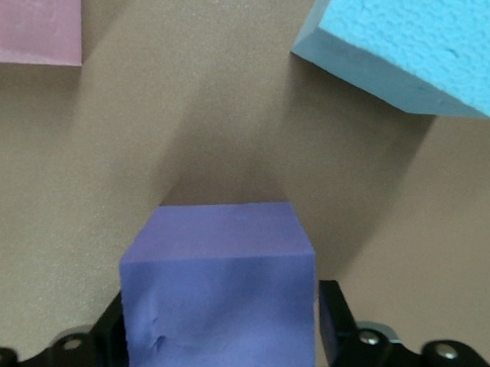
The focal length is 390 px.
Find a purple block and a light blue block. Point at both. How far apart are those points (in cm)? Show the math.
Purple block: pixel (218, 278), depth ≈ 11.7 cm
Light blue block: pixel (438, 0), depth ≈ 10.7 cm
Offset across the image ≈ 10.1 cm
Depth offset = 11.7 - 10.7 = 1.0 cm
Total distance = √(offset across the image² + depth offset²) = √(10.1² + 1.0²) = 10.1 cm
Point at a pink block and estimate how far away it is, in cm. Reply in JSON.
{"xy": [6, 5], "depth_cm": 11.2}
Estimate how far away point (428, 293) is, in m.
0.186
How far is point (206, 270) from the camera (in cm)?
11.7
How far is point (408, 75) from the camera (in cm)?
11.3
